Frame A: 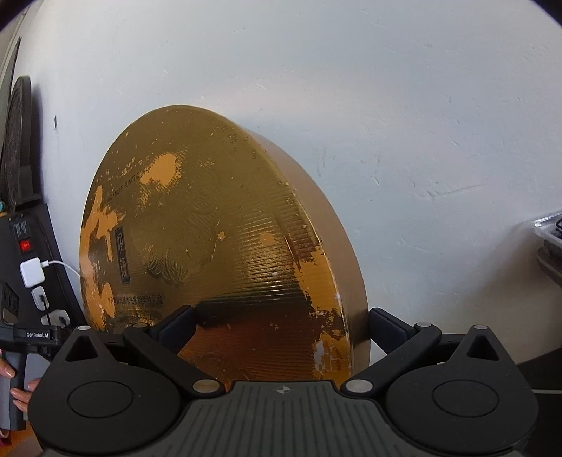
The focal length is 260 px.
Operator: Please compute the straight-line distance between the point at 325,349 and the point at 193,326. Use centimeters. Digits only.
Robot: 7.0
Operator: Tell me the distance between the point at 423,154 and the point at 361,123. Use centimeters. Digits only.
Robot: 5.0
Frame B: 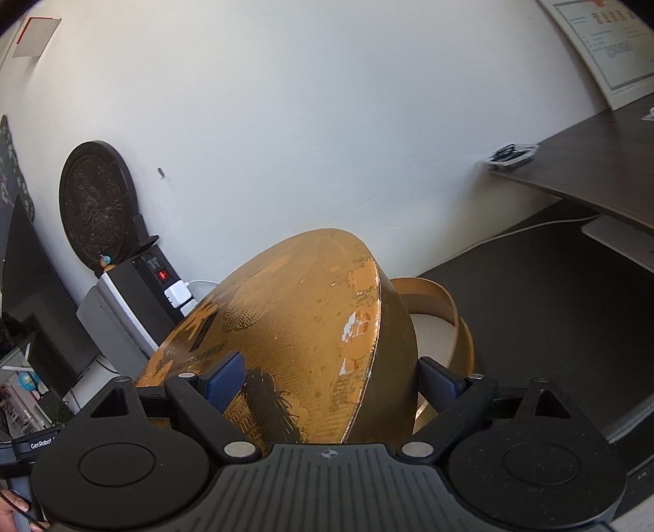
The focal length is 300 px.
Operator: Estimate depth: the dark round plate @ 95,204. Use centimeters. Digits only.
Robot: 59.4
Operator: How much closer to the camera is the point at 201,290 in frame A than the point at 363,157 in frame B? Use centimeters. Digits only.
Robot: 39.9
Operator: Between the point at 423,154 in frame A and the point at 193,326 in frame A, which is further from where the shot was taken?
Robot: point at 423,154 in frame A
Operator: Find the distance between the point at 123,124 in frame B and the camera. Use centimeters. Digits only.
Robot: 55.5
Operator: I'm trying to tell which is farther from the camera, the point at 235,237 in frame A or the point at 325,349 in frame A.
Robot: point at 235,237 in frame A
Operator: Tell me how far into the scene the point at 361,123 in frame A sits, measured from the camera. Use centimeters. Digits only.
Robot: 16.8
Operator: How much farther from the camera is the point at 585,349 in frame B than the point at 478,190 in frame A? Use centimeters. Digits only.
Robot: 6.9
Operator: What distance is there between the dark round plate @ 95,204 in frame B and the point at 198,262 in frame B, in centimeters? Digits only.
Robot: 34.5
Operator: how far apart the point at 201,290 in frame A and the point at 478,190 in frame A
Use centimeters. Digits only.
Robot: 19.8
